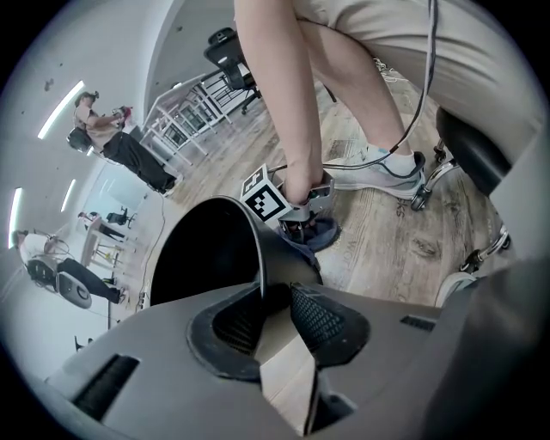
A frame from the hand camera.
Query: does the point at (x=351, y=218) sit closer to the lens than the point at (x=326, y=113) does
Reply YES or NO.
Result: YES
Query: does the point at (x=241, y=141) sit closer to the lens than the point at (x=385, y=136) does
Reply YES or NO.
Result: NO
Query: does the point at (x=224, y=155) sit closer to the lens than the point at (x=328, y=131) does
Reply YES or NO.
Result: NO
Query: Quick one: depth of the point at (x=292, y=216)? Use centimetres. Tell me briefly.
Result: 23.1 cm from the camera.
